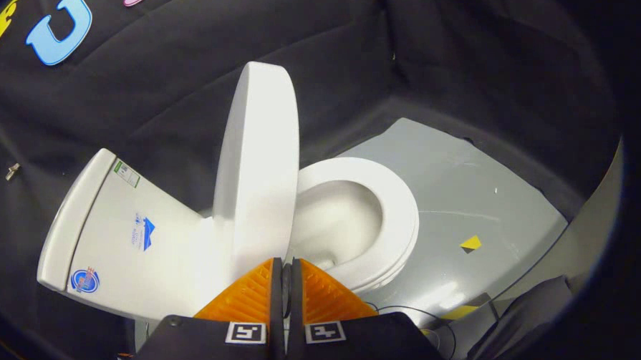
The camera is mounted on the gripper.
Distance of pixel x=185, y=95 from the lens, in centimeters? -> approx. 66.9 centimeters
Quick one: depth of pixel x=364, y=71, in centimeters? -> approx. 91.1 centimeters
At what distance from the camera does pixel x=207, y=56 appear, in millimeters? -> approx. 600 millimeters
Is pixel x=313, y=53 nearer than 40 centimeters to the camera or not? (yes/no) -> no
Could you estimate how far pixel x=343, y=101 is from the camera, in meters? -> approx. 0.995 meters
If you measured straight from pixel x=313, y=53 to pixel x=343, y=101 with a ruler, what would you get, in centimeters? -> approx. 30.8 centimeters
